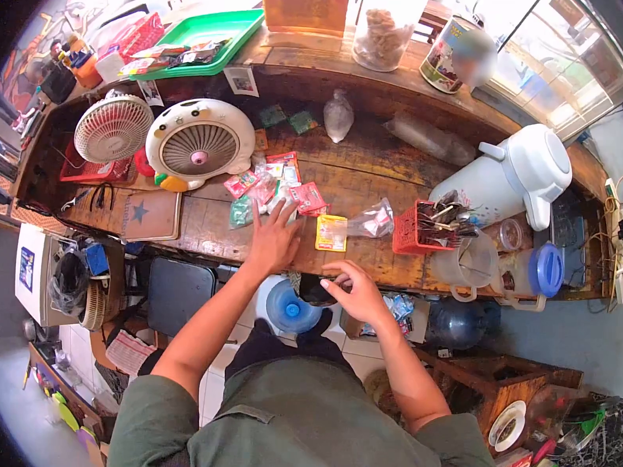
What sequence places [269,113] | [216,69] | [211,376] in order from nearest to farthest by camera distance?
[216,69]
[269,113]
[211,376]

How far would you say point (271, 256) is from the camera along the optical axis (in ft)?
1.525

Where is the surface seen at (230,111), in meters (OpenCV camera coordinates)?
(-0.168, -0.247, 0.431)

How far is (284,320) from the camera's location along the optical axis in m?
1.160

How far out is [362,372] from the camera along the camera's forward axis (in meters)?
1.302

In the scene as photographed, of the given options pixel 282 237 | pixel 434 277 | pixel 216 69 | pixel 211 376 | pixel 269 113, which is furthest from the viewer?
pixel 211 376

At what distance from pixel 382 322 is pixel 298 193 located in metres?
0.359

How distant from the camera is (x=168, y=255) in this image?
1083 mm

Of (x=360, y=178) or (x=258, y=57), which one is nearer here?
(x=258, y=57)

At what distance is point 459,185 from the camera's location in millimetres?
468

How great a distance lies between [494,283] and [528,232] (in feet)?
0.978

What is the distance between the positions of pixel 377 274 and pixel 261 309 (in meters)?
1.058

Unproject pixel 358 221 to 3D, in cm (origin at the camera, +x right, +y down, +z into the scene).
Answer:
(11.7, -3.1, 60.4)

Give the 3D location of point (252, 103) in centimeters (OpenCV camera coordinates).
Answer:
(-18.9, -40.0, 65.7)

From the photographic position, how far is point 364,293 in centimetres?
41.7

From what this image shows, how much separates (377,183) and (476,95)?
1.164 feet

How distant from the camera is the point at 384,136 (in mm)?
659

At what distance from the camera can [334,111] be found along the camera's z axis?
1.868 ft

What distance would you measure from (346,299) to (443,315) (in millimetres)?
1032

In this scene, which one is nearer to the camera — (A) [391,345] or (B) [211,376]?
(A) [391,345]

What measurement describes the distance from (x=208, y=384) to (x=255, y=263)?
1470 mm

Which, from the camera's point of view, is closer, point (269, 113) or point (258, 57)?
point (258, 57)

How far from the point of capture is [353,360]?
133.2 cm
